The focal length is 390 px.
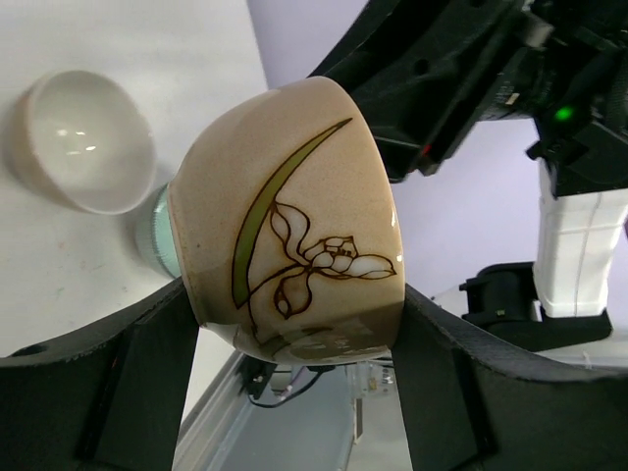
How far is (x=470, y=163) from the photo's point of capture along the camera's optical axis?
70.6 centimetres

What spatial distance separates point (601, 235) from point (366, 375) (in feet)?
2.667

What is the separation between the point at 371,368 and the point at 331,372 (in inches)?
5.50

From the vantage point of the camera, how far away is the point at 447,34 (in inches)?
6.38

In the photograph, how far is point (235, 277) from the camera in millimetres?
118

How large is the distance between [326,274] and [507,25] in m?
0.139

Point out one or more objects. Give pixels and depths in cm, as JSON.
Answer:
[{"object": "flowered beige bowl", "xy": [294, 216], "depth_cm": 11.2}]

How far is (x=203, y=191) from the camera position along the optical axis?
0.119m

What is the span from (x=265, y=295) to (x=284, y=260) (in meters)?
0.013

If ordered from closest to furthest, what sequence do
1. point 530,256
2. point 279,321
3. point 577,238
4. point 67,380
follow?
point 67,380 < point 279,321 < point 577,238 < point 530,256

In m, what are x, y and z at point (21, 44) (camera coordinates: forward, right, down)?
(0.310, -0.238, -0.158)

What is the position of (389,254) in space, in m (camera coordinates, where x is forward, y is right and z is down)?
(0.112, 0.022, 0.005)

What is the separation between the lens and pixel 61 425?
0.211ft

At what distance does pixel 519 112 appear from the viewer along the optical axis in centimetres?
24.2

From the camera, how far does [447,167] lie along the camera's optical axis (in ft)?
2.365

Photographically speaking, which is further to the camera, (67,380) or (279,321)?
(279,321)

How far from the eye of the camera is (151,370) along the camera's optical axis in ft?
0.323

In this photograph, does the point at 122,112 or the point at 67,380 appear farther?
the point at 122,112
